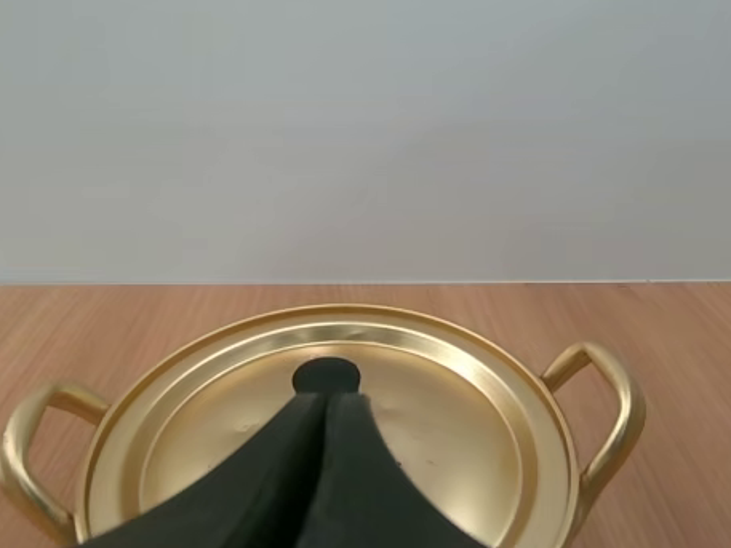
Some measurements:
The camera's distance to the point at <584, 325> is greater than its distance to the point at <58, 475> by 9.9 cm.
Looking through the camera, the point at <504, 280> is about 45.6 cm away.
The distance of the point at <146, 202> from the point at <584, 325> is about 29.9 cm.
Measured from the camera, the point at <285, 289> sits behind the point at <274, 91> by 6.1 cm.
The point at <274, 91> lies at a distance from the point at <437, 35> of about 10.4 cm.
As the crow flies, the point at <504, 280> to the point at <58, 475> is 30.6 cm.
